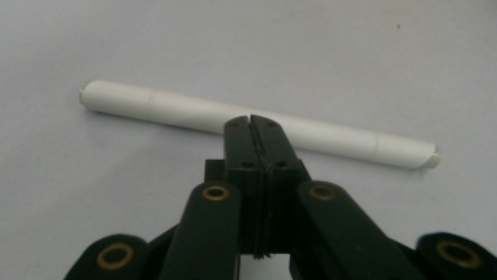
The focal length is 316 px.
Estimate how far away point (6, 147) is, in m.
0.121
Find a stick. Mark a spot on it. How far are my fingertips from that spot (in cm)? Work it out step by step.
Where the fingertips would meet: at (243, 146), depth: about 11.4 cm
Stick: at (155, 105), depth: about 12.3 cm
Forward = object depth - fingertip depth = 12.3 - 11.4 = 0.9 cm
Right of the fingertips: about -3.3 cm
Down from the fingertips: about -1.5 cm
Straight-line distance = sqrt(forward^2 + right^2 + down^2) = sqrt(0.9^2 + (-3.3)^2 + (-1.5)^2) = 3.7 cm
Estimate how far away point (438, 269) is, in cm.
5.4
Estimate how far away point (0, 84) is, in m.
0.131
